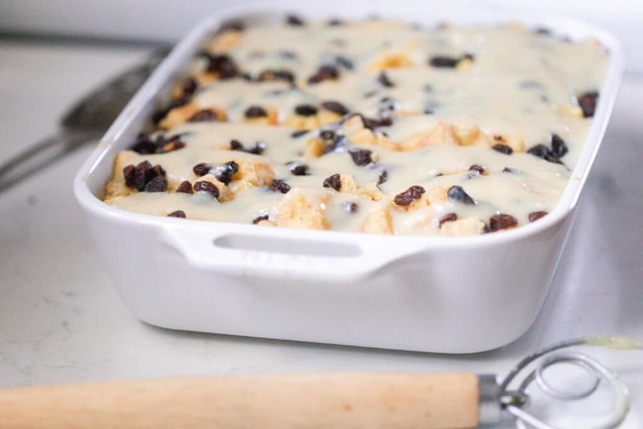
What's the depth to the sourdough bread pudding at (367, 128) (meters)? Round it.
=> Looks like 0.56 m.
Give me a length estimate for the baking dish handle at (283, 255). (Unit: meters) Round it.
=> Around 0.10 m long.
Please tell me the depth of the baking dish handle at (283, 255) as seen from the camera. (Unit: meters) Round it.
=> It's 0.47 m away.
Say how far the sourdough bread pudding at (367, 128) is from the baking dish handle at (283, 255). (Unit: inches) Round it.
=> ~5 in
